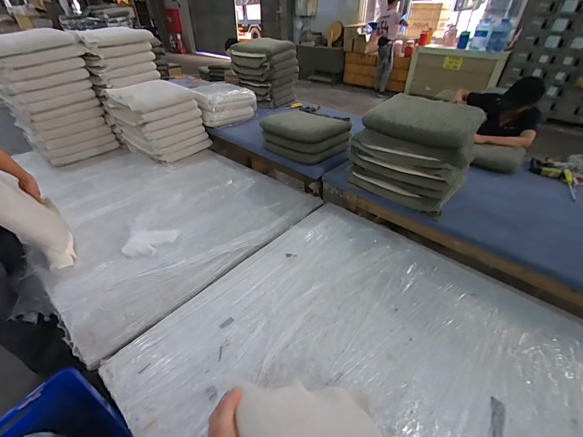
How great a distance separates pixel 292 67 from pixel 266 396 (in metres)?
2.391

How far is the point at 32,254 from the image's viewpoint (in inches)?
48.96

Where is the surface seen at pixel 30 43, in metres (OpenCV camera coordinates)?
(-1.437, -0.963, 1.533)

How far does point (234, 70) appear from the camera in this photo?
8.135 ft

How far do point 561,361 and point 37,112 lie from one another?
2.741 m

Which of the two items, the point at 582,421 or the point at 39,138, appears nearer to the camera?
the point at 582,421

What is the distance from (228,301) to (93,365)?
436 mm

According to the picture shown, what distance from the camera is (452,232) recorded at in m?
1.188

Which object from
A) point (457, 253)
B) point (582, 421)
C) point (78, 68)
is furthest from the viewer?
point (78, 68)

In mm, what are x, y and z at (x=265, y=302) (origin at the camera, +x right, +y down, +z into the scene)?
(-94, 305, 1016)

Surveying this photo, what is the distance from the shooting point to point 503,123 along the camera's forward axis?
1905 millimetres

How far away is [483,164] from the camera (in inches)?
62.76

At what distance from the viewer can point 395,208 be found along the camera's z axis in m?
1.327

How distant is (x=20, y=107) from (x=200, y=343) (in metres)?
1.839

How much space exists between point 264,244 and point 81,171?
4.630 ft

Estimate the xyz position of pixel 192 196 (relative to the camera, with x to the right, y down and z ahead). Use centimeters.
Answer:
(-55.2, -12.1, 155.8)

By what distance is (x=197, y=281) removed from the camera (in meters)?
1.099

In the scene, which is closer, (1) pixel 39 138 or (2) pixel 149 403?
(2) pixel 149 403

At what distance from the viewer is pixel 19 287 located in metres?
1.170

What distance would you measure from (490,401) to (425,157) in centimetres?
82.7

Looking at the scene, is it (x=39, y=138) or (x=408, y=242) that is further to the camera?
(x=39, y=138)

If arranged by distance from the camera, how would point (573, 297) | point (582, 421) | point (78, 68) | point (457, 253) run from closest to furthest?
point (582, 421), point (573, 297), point (457, 253), point (78, 68)

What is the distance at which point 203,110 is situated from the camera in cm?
196.5
